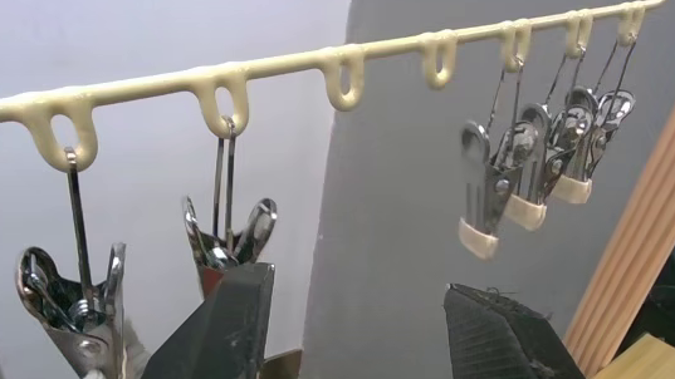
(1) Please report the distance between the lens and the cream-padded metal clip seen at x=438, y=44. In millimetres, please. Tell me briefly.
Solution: Around 180 mm.
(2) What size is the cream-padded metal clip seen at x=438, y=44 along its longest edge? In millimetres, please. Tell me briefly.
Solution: Around 22 mm, longest side.
